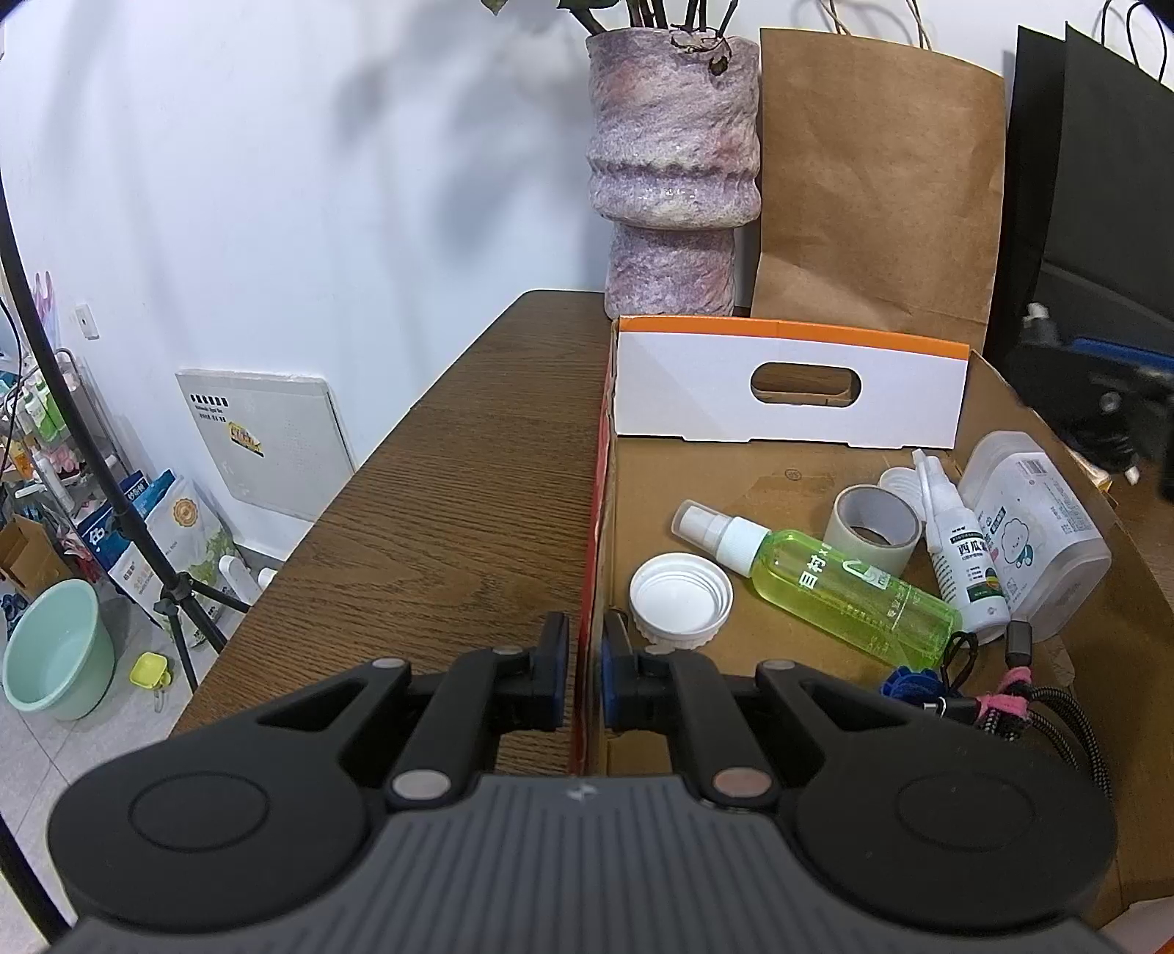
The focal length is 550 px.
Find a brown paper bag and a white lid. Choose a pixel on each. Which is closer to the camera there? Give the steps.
Brown paper bag: pixel (873, 190), depth ≈ 33.5 cm
White lid: pixel (681, 597), depth ≈ 21.5 cm
Comparison: 21.5 < 33.5
Answer: white lid
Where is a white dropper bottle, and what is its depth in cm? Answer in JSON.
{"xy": [957, 550], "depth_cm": 20.0}
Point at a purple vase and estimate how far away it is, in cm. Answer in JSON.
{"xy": [672, 169], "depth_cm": 32.2}
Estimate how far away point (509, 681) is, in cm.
9.2
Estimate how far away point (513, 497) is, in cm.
29.1
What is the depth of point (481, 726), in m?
0.072
